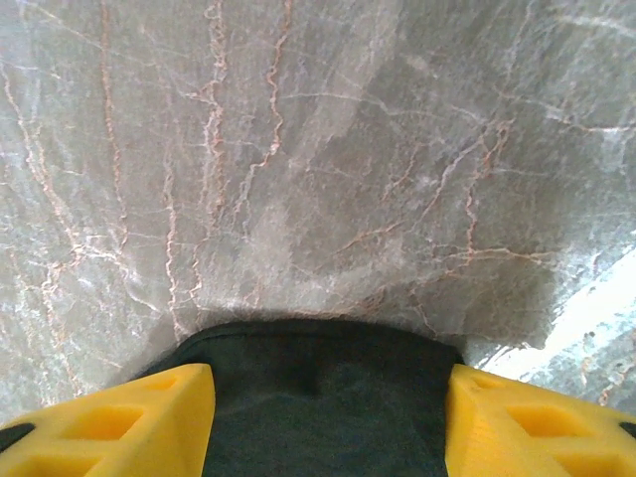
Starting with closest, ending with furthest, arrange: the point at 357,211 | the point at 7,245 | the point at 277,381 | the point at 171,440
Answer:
the point at 171,440 → the point at 357,211 → the point at 277,381 → the point at 7,245

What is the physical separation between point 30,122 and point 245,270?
0.08m

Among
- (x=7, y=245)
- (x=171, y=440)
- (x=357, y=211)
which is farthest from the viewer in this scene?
(x=7, y=245)

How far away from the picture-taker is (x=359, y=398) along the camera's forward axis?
0.11 metres

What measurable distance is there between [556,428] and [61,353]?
0.604 feet

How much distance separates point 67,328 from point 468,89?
6.65 inches

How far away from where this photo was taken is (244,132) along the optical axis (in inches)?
3.66

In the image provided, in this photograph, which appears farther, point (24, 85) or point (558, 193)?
point (24, 85)

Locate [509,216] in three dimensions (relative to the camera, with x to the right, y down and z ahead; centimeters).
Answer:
(3.9, -0.4, 8.1)

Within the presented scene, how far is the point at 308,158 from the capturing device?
9.0cm

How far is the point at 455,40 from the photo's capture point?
0.232 ft

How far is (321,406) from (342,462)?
0.096ft

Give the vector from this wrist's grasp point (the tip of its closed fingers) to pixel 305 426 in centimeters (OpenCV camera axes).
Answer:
(-0.6, 2.7, 3.2)

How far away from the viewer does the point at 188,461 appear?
0.08 metres

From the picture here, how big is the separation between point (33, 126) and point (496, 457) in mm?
143

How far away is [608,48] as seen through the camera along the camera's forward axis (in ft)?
0.21

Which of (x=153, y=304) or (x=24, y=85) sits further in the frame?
(x=153, y=304)

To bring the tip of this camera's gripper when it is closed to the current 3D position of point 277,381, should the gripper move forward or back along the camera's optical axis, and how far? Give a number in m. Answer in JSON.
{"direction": "forward", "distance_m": 0.023}

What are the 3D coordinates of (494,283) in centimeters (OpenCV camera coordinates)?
(4.0, 1.1, 8.9)

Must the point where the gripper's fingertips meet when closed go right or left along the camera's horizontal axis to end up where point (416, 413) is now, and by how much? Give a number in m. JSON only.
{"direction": "right", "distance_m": 0.025}

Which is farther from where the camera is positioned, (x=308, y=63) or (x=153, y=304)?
(x=153, y=304)

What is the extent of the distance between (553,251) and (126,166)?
0.362 ft

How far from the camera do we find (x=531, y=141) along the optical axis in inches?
2.91

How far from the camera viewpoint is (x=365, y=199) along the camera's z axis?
90mm

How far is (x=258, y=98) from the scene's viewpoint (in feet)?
0.29

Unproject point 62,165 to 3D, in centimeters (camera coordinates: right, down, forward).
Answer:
(-7.9, -2.1, 11.7)

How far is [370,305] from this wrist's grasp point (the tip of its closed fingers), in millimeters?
23
